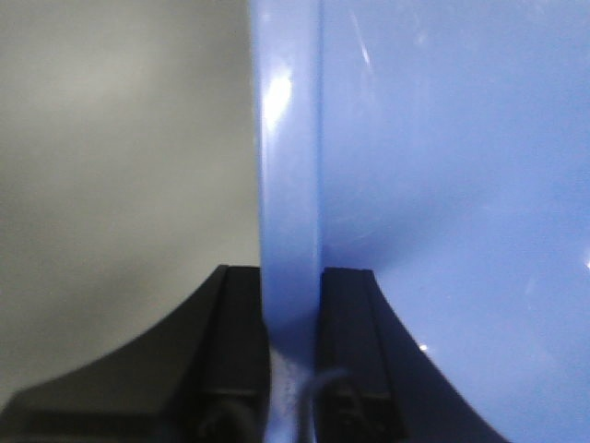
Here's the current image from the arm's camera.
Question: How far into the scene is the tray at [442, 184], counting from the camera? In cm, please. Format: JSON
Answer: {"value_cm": 14.3}

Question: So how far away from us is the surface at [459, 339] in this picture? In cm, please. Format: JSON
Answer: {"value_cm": 16.0}

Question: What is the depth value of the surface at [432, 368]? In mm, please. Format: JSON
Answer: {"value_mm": 77}

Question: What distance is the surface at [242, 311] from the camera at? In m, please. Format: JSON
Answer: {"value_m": 0.091}

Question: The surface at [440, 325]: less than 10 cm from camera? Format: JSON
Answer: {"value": false}

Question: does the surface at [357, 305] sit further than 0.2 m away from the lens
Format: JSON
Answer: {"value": false}

